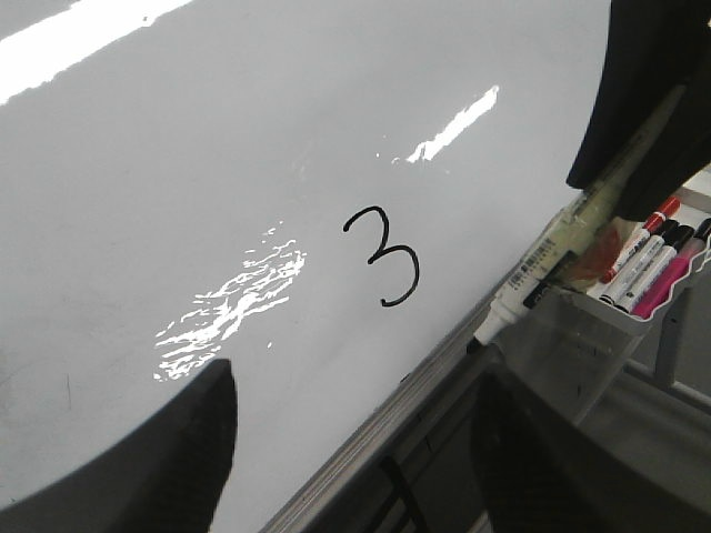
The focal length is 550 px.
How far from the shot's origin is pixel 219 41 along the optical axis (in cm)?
33.2

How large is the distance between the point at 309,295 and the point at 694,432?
43.95 inches

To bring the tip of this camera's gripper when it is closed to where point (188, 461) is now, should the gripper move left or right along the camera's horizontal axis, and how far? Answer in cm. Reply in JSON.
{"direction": "left", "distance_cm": 2.5}

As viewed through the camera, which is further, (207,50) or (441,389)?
(441,389)

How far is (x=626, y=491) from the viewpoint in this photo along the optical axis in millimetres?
71

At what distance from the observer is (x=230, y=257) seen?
12.53 inches

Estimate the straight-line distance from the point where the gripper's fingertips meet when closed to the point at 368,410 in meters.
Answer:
0.23

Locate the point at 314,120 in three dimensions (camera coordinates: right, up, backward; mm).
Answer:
(-26, 79, -350)

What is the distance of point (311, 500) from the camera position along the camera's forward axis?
0.31 metres

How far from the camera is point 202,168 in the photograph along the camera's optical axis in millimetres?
320

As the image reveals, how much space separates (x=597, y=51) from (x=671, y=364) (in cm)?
88.4

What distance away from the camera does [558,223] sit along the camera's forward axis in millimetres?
207

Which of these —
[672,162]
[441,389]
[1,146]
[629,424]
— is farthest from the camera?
[629,424]

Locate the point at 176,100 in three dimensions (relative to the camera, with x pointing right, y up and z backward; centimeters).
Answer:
(-10.4, 8.3, -31.9)

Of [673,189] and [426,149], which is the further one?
[426,149]

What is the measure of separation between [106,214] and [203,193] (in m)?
0.05

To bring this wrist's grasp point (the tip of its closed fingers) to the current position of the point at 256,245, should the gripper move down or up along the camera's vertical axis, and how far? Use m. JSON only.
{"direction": "up", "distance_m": 0.032}

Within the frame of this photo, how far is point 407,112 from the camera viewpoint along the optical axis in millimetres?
378

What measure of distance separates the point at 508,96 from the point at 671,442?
1.01 metres

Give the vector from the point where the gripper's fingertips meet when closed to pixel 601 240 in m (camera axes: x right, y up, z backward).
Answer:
(0.090, 0.034, -0.086)

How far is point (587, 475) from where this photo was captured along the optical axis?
2.91 inches

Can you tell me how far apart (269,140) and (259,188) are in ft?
0.10

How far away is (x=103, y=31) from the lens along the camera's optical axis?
12.20 inches

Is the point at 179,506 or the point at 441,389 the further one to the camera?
the point at 441,389

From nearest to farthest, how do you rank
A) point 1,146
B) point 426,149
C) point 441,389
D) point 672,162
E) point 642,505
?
point 642,505, point 672,162, point 1,146, point 441,389, point 426,149

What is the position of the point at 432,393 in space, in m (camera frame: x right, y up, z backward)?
(0.049, -0.095, -0.349)

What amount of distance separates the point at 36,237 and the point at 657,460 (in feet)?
3.93
